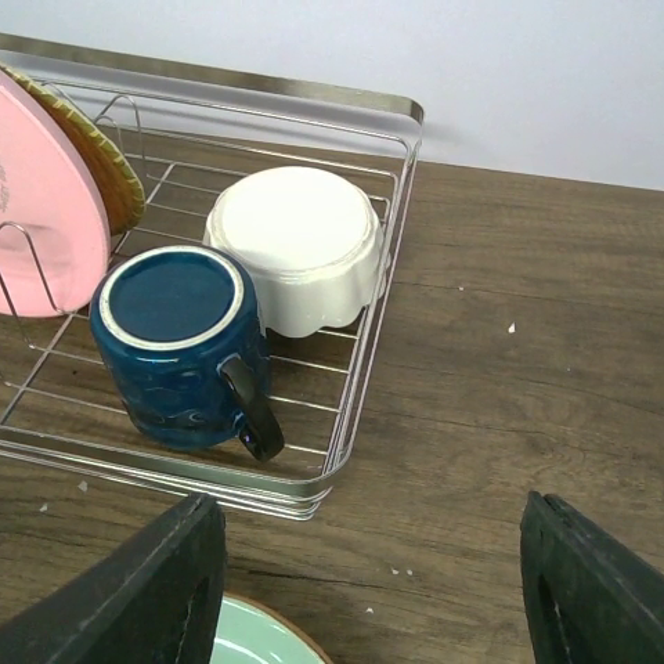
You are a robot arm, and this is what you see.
Q1. Which side of the image centre has room free of the mug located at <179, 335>, right or left?
A1. right

Q2. If the pink plate located at <3, 165> gets towed away from the middle of the image, which side goes last, right or left?
A2. right

Q3. Sliding the camera sideways to centre the mug, which way should it move, right or left?
A3. left

